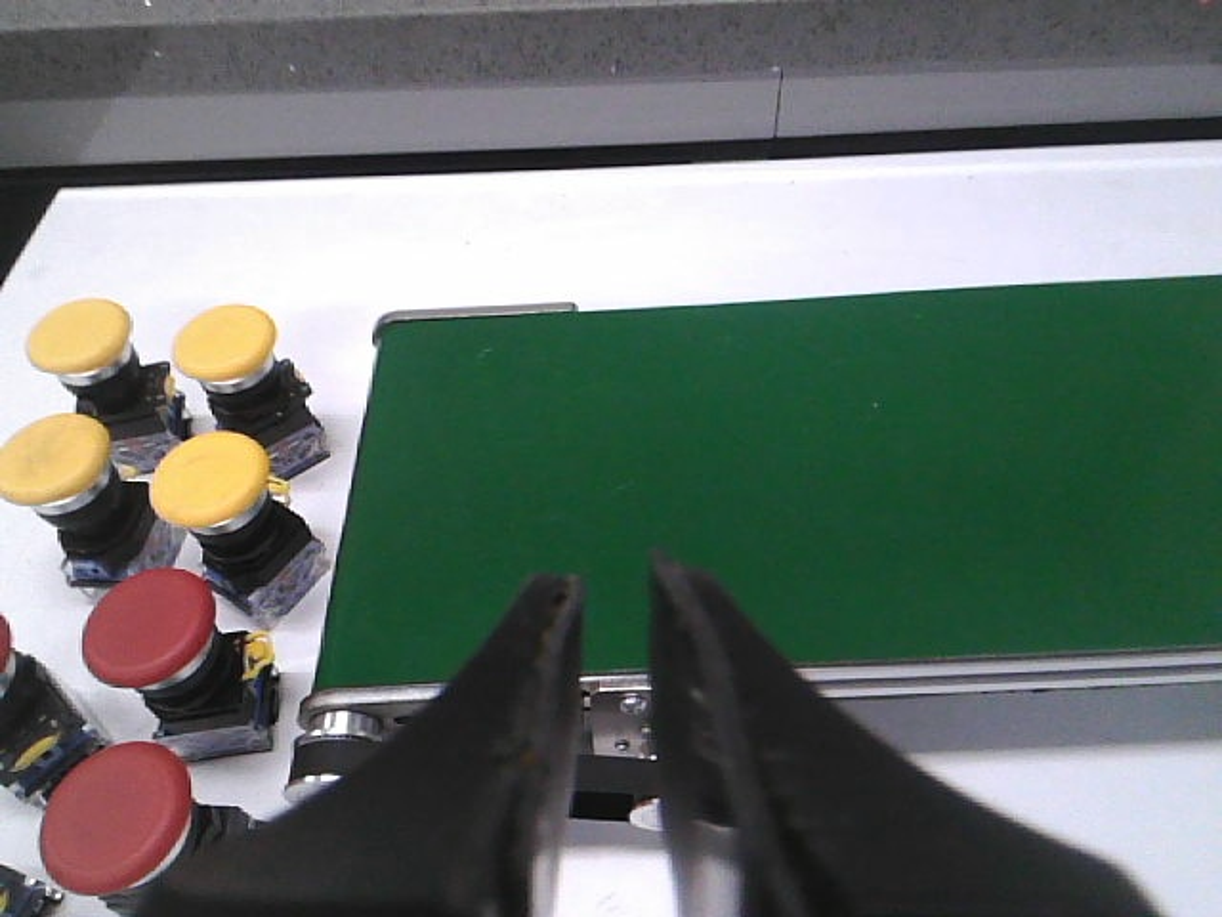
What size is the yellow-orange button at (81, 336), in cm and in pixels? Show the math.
True size ≈ 3.7 cm
Opposite edges: (29, 336), (128, 336)
Apparent size = 128 − 29 = 99 px
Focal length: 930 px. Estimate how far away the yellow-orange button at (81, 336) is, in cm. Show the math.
Depth = focal length × true size / apparent size = 930 × 3.7 / 99 = 34.8 cm
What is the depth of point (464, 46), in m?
0.478
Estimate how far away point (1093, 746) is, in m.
0.316
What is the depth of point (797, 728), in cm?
7.9
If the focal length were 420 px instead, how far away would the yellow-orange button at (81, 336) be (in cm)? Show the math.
Depth = focal length × true size / apparent size = 420 × 3.7 / 99 = 15.7 cm
